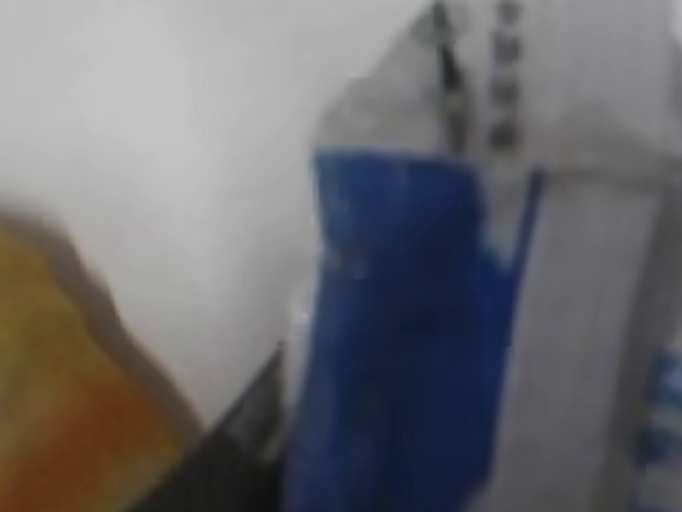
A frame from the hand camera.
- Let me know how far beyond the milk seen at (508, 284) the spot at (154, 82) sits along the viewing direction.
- 8.2 centimetres
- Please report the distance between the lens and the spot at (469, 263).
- 7.0 centimetres
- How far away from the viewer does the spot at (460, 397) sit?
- 7.2 centimetres
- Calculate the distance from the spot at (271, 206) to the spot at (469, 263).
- 8.6 centimetres
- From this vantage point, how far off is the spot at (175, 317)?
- 15.6 centimetres
